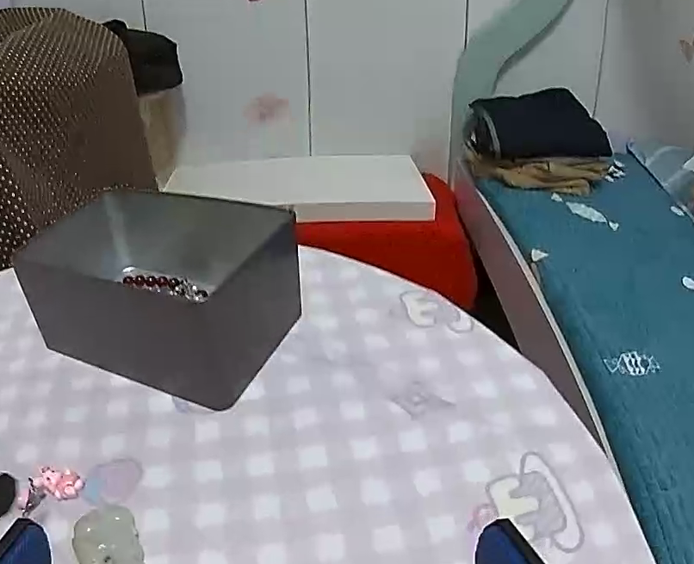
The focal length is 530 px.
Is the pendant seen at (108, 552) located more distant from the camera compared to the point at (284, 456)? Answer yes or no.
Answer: no
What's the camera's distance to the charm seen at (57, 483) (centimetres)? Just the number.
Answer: 20.8
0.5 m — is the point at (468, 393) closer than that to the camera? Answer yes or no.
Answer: yes
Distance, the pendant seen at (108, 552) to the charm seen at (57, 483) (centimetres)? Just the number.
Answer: 5.1
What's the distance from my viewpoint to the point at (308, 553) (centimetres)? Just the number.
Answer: 19.3
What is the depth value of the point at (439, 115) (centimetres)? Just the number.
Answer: 136.3
